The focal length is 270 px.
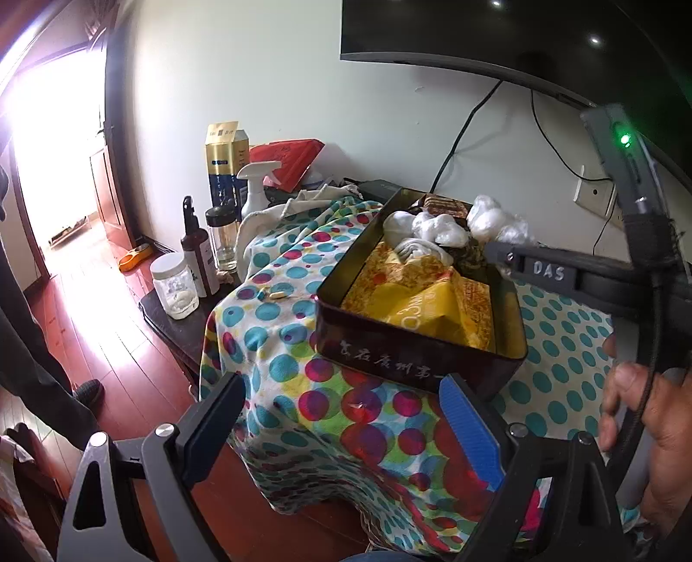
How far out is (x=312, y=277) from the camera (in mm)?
293

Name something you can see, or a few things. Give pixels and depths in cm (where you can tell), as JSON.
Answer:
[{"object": "brown patterned packet", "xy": [446, 205], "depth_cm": 31.6}, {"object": "clear tumbler", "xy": [221, 237]}, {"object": "spray bottle", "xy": [255, 186], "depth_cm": 46.2}, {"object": "dark tin box", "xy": [415, 355], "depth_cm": 16.5}, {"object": "spotted cloth", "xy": [303, 328], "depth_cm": 22.8}, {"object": "brown pump bottle", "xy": [197, 255], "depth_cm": 41.9}]

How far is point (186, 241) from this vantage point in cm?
40.3

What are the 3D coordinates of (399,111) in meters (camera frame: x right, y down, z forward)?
(0.125, -0.400, 0.458)

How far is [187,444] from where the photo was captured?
6.1 cm

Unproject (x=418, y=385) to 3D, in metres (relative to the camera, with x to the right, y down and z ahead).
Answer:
(0.056, 0.064, 0.182)

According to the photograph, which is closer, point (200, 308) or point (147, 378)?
point (200, 308)

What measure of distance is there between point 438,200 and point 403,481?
0.324m

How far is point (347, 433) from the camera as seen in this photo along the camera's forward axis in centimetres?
16.1

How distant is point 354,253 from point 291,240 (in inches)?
7.06

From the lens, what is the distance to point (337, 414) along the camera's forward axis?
169 millimetres

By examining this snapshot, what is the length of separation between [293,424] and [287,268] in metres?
0.177

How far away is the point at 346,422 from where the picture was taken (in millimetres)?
165

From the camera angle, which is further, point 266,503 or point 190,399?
point 190,399

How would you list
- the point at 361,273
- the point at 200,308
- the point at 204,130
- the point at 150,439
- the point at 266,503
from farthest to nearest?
the point at 204,130, the point at 266,503, the point at 200,308, the point at 361,273, the point at 150,439

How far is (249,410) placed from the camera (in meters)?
0.215

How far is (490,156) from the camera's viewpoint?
16.47 inches

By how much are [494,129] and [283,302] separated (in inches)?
20.08
